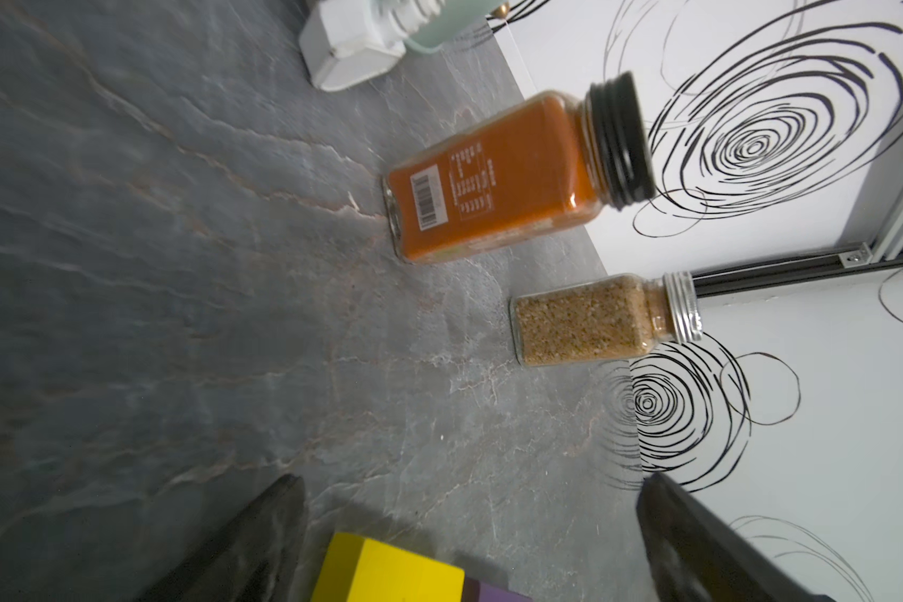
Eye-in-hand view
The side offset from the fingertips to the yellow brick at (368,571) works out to 1.2 inches to the left.
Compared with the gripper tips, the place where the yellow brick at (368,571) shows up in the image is lower.
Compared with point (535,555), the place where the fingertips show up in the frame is higher.
